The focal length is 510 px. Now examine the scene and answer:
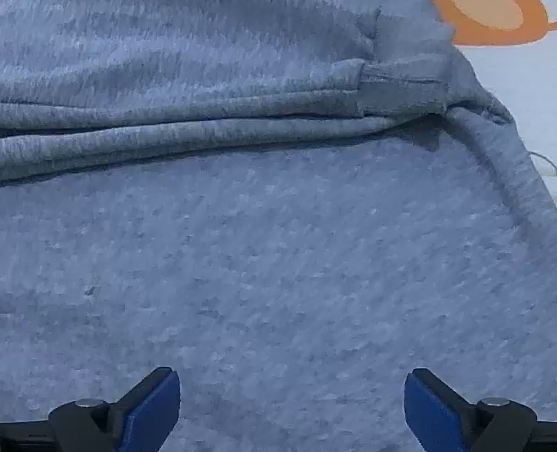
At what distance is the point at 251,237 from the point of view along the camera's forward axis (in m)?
0.275

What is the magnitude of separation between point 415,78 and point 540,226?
0.111 meters

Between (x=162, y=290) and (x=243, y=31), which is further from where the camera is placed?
(x=243, y=31)

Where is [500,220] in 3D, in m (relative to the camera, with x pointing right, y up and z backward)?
(0.128, 0.004, -0.280)

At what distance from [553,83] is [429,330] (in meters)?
0.247

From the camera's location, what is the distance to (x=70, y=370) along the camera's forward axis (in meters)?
0.233

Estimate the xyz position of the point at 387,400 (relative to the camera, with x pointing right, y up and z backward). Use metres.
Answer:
(0.051, -0.081, -0.228)

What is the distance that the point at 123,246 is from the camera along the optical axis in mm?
271

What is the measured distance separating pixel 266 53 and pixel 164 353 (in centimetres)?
21.3

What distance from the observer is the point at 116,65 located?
0.316m

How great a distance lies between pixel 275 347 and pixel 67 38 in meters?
0.272

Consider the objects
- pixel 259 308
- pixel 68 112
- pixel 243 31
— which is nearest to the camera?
pixel 259 308

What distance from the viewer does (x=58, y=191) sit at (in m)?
0.294

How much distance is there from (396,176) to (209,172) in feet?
0.359

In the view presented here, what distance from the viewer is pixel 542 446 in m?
0.079

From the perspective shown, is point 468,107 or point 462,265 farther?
point 468,107

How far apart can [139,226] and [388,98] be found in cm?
16.2

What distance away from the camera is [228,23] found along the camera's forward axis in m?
0.354

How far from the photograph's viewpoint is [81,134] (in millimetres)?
291

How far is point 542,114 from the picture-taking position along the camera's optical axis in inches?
13.33

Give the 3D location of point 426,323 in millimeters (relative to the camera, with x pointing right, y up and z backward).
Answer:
(74, -49, -249)

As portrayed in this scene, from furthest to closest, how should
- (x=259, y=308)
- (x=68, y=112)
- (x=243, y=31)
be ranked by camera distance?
(x=243, y=31), (x=68, y=112), (x=259, y=308)
